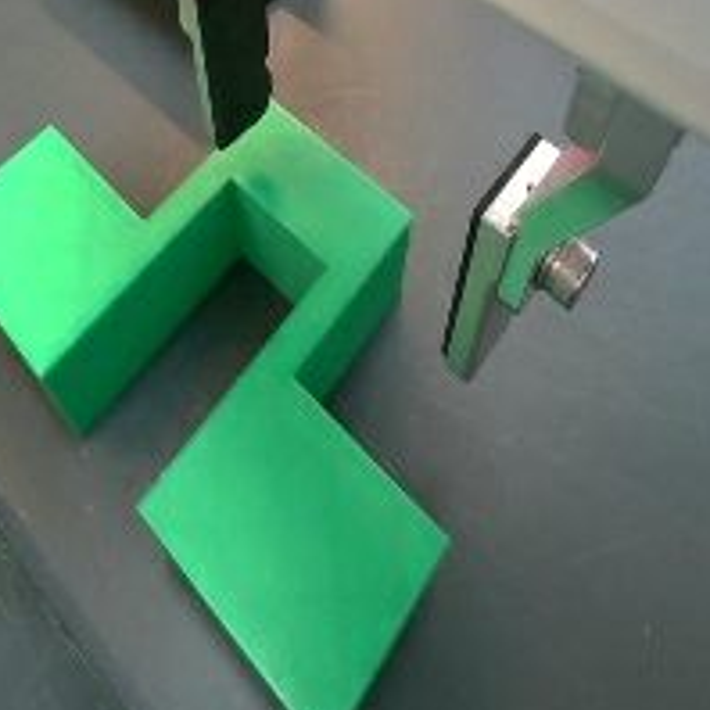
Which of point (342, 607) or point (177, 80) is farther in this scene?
point (177, 80)

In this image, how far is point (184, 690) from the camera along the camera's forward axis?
0.145 meters

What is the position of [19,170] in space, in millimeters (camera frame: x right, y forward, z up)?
(-108, 171, 45)

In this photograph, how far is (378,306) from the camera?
18.1 cm

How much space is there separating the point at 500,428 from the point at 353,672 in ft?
0.264

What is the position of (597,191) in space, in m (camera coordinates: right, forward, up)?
(0.042, 0.100, 0.021)

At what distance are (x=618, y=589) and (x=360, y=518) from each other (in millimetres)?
79

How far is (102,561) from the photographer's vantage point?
0.156 meters

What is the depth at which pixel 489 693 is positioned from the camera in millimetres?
150

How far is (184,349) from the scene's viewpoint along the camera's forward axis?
184mm

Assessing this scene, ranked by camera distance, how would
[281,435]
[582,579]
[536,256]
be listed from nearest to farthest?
[536,256], [281,435], [582,579]

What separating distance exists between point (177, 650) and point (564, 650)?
10.4cm

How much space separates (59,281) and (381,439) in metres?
0.103

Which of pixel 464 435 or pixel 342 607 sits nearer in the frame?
pixel 342 607

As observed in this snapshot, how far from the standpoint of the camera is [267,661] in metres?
0.121

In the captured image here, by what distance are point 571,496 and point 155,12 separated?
0.232 m

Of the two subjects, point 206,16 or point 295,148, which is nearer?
point 206,16

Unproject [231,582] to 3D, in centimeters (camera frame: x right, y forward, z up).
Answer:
(-2.8, 12.7, -3.9)

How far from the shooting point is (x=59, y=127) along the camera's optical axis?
0.221 metres

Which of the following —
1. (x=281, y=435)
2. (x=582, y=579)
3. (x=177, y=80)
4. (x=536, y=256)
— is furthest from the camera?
(x=177, y=80)

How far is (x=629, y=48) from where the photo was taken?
63mm

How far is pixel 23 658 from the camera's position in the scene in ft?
0.430

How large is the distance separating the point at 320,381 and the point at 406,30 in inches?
5.79
